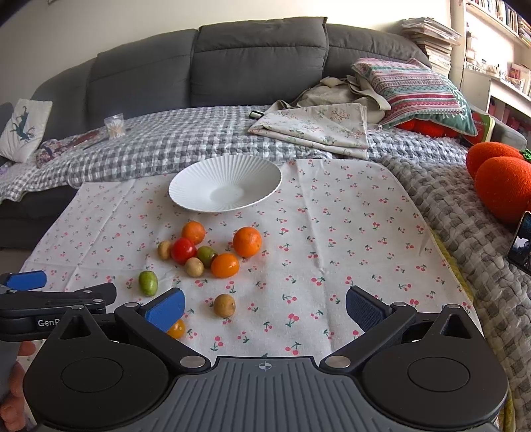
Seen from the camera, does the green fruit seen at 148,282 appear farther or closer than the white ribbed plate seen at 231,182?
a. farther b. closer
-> b.
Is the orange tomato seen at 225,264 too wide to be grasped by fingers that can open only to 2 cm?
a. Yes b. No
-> a.
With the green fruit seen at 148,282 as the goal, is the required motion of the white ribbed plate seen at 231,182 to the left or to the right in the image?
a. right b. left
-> b.
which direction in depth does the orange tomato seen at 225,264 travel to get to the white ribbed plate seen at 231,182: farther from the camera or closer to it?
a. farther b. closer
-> a.
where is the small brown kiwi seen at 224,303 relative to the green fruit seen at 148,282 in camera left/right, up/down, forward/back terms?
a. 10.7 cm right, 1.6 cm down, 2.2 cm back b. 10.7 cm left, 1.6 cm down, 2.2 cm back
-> a.
